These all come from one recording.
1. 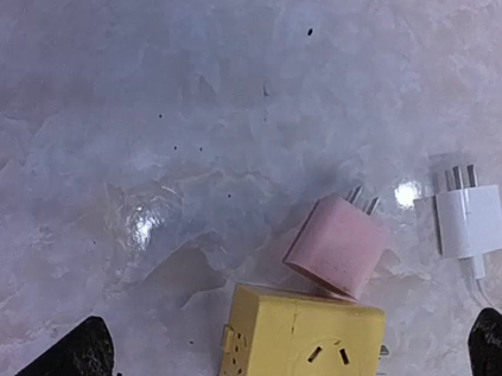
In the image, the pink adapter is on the right.
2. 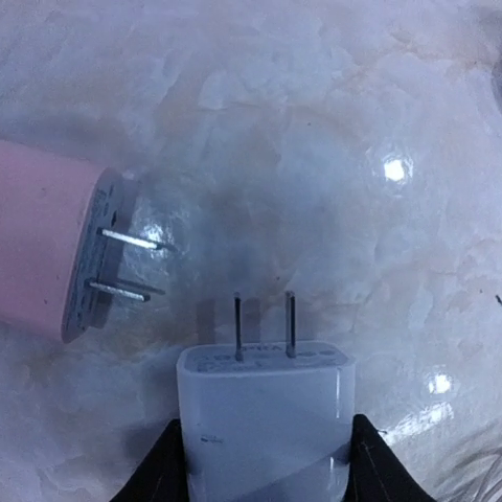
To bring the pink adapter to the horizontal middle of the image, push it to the right.
